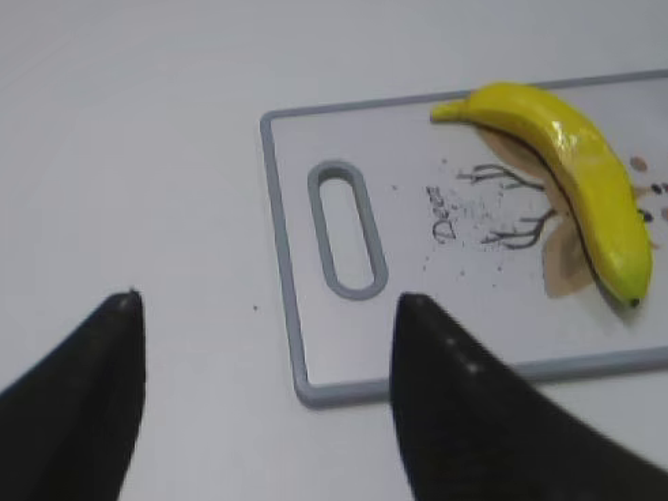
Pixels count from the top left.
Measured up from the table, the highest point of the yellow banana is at 37 millimetres.
